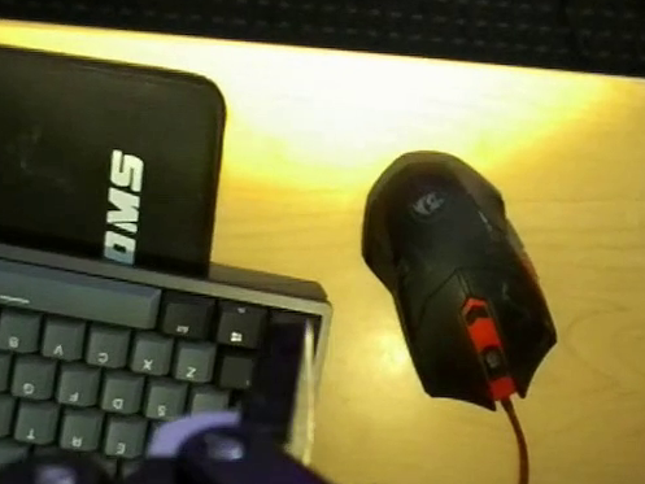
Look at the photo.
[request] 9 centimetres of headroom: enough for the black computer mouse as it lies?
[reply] yes
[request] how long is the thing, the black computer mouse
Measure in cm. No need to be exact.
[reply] 12 centimetres, roughly.
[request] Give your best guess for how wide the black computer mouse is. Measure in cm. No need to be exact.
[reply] Best guess: 6 centimetres.
